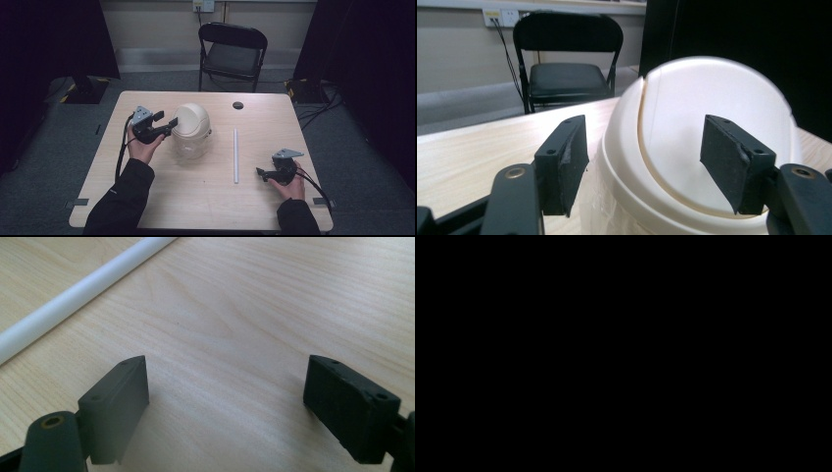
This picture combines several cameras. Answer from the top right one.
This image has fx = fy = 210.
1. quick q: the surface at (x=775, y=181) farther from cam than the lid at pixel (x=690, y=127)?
no
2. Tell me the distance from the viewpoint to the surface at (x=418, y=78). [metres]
1.081 m
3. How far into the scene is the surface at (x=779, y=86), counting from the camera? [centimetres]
115.1 cm
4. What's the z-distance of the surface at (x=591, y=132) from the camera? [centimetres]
38.0 cm
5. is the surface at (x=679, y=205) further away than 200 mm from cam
no
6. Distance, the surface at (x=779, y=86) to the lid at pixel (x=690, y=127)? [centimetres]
132.3 cm
